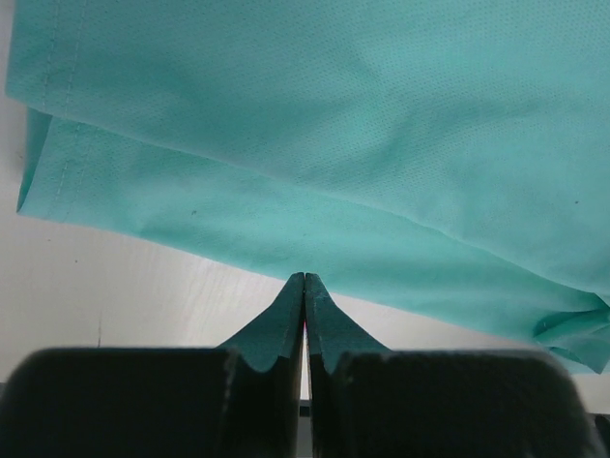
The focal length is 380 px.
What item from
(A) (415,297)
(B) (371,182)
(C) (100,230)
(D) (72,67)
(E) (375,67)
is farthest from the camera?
(A) (415,297)

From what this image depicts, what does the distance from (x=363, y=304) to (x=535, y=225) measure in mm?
115

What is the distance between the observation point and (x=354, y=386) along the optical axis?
0.03 m

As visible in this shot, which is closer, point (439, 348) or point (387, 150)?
point (387, 150)

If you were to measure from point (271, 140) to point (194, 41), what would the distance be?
0.04 metres

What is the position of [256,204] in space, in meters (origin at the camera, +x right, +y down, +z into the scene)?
(-0.024, -0.012, 0.186)

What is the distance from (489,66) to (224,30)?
104mm

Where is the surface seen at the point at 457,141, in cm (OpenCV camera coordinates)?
(6.9, -4.0, 17.2)

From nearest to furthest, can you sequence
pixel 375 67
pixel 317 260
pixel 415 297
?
pixel 375 67
pixel 317 260
pixel 415 297

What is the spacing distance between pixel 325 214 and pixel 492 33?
0.343 feet

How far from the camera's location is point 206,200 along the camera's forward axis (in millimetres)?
181

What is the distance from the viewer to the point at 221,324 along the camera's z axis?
259 mm

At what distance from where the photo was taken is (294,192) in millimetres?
183

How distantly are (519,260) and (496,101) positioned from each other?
0.10 m

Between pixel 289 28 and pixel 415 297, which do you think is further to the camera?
pixel 415 297

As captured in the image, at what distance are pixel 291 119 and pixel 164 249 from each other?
10.2cm

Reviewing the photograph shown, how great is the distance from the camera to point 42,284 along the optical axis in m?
0.21

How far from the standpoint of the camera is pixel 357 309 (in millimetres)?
261

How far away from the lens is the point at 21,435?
0.095 feet

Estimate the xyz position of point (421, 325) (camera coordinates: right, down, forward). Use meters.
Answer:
(0.090, 0.075, 0.290)

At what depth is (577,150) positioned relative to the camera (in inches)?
7.38

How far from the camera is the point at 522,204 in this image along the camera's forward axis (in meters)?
0.20
